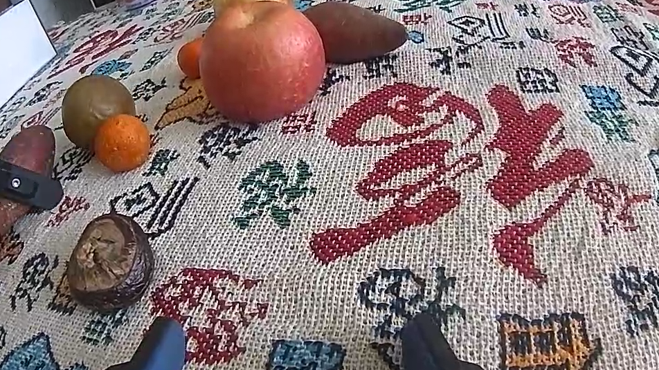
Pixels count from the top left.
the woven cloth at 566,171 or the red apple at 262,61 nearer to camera woven cloth
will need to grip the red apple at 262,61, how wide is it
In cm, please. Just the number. 6.4
